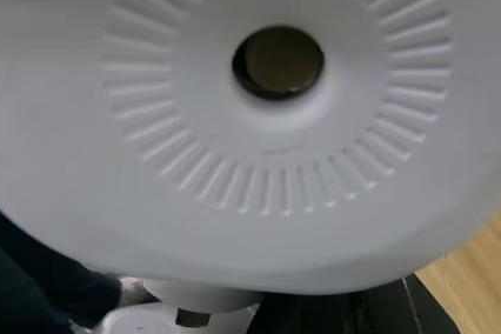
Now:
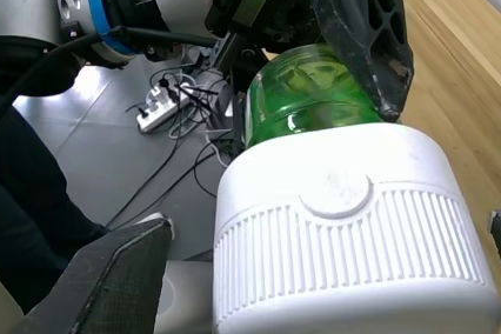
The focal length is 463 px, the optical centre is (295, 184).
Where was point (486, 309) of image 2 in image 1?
moved
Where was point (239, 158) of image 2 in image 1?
moved
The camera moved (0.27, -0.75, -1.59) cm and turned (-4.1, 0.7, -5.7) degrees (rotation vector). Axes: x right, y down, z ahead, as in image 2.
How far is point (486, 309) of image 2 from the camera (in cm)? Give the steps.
In image 1: it moved, so can't triangulate
Depth ≈ 8.0 cm
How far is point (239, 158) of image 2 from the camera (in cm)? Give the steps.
In image 1: it moved, so can't triangulate
Depth ≈ 10.2 cm
